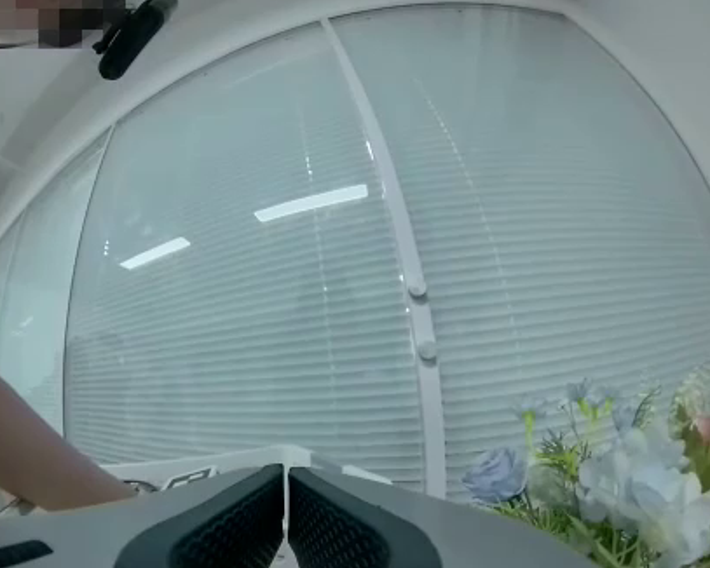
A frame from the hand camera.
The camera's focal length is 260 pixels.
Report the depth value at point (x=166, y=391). Maybe 46 centimeters.
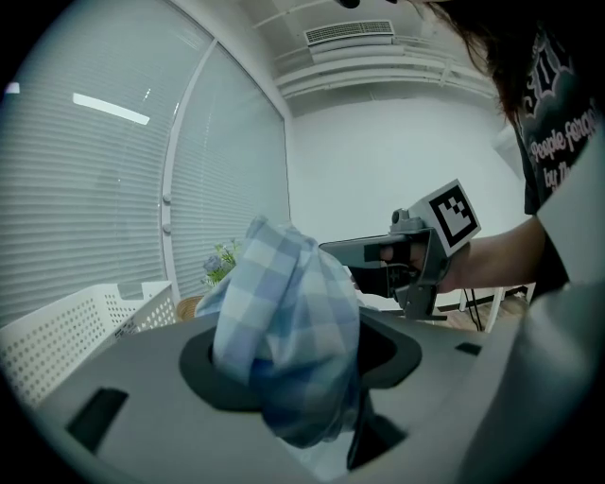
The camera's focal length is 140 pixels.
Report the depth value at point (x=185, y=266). Maybe 46 centimeters.
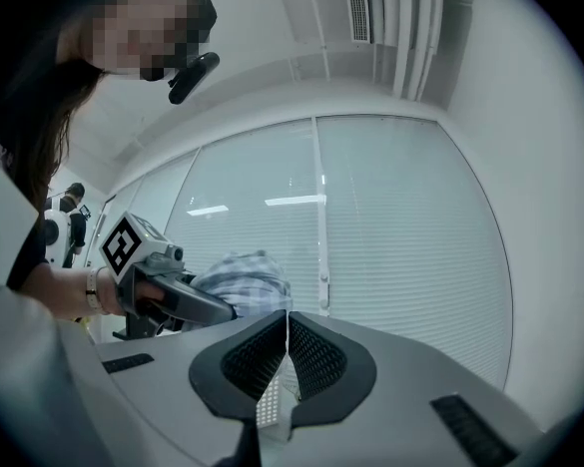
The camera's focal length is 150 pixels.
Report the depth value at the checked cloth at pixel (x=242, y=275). Maybe 16 centimeters.
